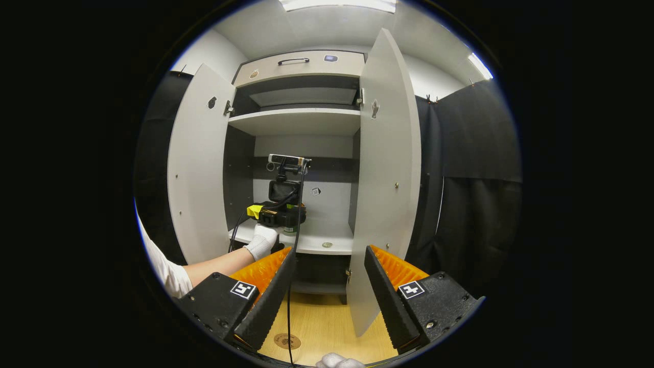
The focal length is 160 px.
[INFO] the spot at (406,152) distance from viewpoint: 17.4 cm.
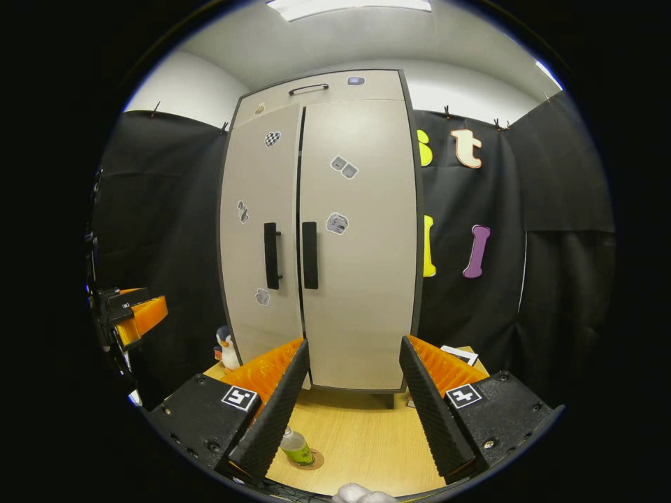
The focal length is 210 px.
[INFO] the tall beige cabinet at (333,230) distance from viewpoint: 40.4 cm.
